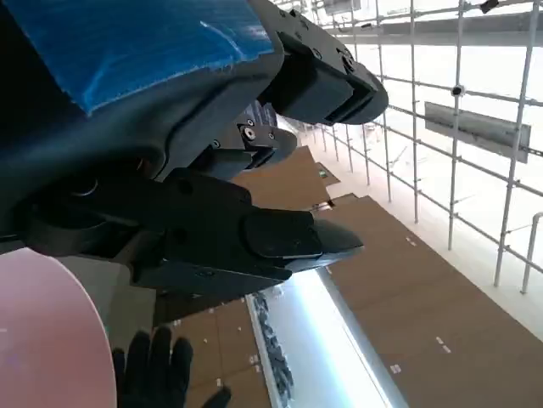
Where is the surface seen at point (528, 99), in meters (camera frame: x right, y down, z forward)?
(1.786, -0.742, 2.283)

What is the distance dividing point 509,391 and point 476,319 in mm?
483

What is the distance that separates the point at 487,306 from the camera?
7.253 ft

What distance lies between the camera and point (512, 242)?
2.769 m

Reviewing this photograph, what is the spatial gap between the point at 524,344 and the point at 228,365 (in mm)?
1816

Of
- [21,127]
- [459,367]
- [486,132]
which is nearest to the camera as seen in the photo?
[21,127]

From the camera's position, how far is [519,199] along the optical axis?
259.1cm

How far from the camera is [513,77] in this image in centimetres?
234.2

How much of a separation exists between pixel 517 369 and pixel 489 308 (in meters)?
0.445

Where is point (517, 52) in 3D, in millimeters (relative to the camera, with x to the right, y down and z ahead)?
(1703, -1058, 2268)

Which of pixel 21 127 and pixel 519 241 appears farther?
pixel 519 241

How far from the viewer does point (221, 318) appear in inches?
104.18

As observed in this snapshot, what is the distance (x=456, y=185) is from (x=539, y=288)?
1081 millimetres

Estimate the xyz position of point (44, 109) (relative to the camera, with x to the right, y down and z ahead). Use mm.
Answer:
(-35, -15, 51)

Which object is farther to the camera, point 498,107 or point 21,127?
point 498,107

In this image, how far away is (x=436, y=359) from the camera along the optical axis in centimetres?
195.5

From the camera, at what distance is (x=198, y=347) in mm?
2434

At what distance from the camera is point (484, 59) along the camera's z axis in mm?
2505

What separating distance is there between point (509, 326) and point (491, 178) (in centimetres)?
128.5

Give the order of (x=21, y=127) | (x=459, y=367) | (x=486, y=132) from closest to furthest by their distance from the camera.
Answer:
(x=21, y=127) → (x=459, y=367) → (x=486, y=132)

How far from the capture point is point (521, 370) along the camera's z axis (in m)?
1.802

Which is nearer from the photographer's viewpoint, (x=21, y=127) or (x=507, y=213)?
(x=21, y=127)

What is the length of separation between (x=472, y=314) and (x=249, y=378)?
152.1 centimetres
